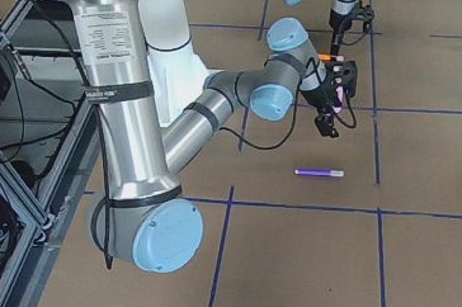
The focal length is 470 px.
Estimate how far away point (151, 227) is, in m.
0.670
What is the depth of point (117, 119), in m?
0.651
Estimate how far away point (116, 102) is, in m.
0.640
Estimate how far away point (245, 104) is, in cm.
95.7
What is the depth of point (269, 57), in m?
0.931
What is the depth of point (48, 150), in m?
2.337
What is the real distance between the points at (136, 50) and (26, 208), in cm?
170.1
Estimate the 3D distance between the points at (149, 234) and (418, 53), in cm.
130.6
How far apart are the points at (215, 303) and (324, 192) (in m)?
0.425
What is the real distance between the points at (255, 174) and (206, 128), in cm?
38.9
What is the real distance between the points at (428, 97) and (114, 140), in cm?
112.6
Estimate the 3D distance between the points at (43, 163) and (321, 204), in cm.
169.1
